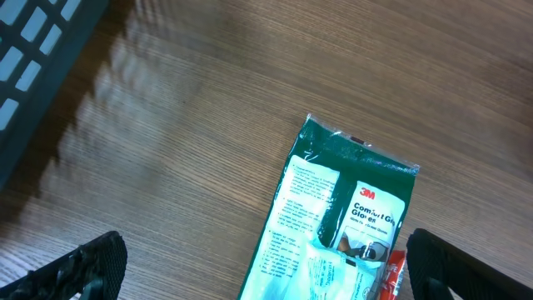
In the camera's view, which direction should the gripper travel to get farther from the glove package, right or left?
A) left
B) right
A

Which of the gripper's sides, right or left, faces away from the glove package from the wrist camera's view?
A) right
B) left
B

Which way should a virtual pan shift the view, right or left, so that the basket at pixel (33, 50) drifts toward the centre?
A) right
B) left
B

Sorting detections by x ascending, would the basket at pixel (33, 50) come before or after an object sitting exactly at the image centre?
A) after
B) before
B

